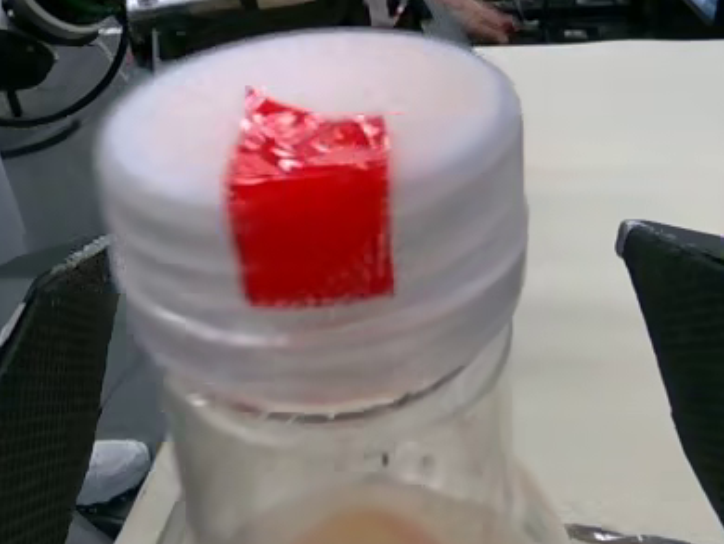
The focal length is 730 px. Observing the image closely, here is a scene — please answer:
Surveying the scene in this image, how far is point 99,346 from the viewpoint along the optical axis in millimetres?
78

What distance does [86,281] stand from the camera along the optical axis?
0.249 ft

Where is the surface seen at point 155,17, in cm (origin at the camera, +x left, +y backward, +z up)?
(6.4, -21.7, 7.9)

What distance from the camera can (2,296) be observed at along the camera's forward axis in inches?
2.76

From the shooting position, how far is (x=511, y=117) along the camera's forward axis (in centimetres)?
7.9

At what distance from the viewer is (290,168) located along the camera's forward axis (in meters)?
0.06

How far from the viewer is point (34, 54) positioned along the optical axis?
36.5cm

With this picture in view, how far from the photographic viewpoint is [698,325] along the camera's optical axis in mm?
87

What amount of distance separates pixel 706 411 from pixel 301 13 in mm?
177

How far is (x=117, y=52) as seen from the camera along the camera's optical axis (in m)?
0.39

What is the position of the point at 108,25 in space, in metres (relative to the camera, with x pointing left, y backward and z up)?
(0.135, -0.371, 0.132)

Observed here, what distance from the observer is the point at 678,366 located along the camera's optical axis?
92mm

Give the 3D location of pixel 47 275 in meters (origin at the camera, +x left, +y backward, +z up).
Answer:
(0.032, -0.072, 0.000)
